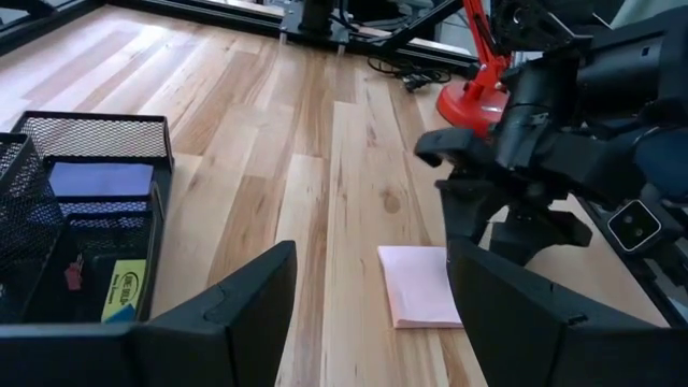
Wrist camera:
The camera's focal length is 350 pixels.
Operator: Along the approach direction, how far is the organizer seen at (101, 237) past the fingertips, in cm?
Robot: 12.8 centimeters
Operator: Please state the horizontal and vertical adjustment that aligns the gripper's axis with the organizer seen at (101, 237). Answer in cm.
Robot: left by 18.8 centimeters, down by 5.8 centimeters
